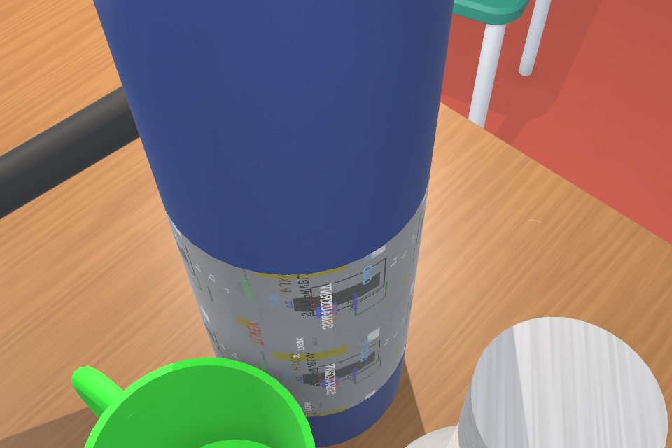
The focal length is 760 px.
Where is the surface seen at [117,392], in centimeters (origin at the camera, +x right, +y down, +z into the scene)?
(-8.2, 6.3, 28.4)

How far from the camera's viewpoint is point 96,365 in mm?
372

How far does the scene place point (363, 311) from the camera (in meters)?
0.251

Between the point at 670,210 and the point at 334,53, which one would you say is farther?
the point at 670,210

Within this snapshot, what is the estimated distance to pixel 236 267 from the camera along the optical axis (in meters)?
0.221

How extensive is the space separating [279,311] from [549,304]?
0.644 feet

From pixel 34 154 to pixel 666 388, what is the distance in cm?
30.4

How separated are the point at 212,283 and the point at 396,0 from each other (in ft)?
0.385

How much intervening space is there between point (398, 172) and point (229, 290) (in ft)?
0.232

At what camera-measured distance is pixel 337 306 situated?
239 millimetres

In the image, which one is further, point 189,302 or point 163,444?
point 189,302

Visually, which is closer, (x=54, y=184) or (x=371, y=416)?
(x=54, y=184)

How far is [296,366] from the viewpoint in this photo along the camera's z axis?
272 millimetres

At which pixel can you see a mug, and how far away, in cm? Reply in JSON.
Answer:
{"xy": [194, 408], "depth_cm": 30.9}

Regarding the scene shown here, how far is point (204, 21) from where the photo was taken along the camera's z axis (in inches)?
5.98

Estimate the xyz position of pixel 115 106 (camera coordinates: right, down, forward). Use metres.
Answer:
(-0.090, -0.048, 0.311)

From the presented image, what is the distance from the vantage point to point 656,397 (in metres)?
0.118

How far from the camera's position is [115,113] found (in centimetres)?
31.0
